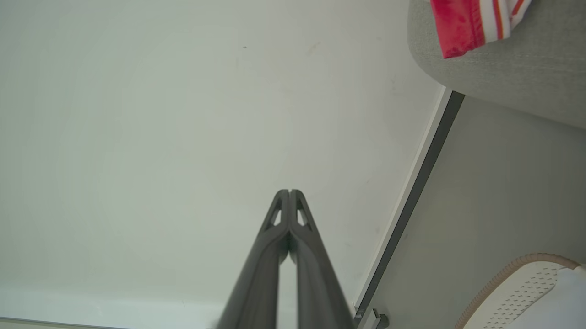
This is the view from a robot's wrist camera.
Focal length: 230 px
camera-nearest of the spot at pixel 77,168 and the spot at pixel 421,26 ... the spot at pixel 421,26
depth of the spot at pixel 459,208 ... 60.2 cm
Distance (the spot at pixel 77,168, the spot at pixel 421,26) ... 89.0 cm
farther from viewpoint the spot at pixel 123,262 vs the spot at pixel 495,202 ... the spot at pixel 123,262
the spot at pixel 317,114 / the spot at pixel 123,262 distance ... 88.9 cm
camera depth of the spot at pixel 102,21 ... 46.9 cm
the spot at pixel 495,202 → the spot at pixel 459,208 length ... 10.3 cm
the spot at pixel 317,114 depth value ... 60.4 cm
